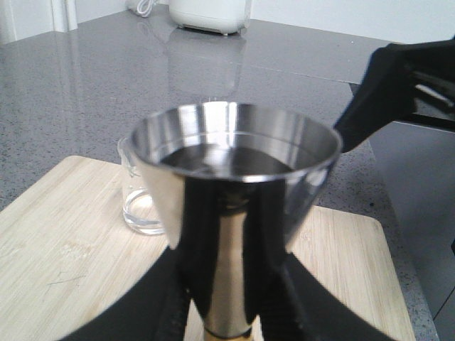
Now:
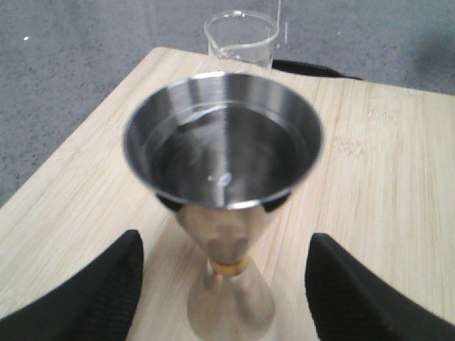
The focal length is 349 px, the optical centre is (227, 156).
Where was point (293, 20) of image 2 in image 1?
hidden
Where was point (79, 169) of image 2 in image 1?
out of view
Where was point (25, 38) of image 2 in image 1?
out of view
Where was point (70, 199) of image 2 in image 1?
out of view
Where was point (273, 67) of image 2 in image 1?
hidden
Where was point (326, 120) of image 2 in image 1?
hidden
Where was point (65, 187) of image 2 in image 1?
out of view
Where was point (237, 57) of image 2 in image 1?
hidden
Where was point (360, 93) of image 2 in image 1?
hidden
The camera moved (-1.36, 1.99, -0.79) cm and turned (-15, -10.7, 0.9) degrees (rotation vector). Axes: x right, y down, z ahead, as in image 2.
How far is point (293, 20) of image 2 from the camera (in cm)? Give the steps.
Match in image 1: hidden, so can't triangulate
Estimated depth ≈ 41.2 cm
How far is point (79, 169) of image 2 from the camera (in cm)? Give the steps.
Match in image 1: out of view, so can't triangulate
Estimated depth ≈ 22.7 cm
